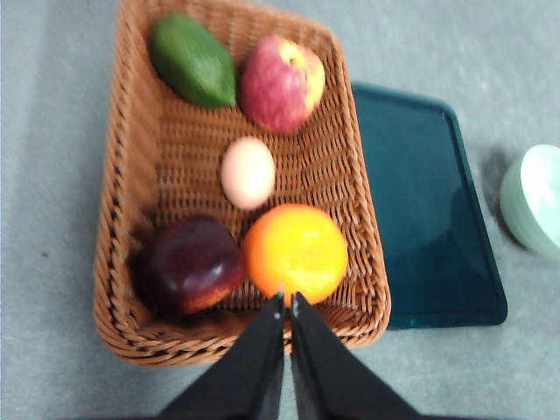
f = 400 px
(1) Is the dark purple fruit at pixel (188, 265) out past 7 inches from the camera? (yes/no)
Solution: Yes.
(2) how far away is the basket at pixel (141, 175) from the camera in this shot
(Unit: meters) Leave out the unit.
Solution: 0.282
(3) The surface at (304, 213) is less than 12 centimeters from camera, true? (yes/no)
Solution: No.
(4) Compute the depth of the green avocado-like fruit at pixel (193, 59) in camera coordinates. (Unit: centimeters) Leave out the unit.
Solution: 31.2
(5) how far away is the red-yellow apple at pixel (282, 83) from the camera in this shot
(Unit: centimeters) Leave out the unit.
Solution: 31.7
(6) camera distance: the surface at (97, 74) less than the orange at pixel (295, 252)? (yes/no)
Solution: No.
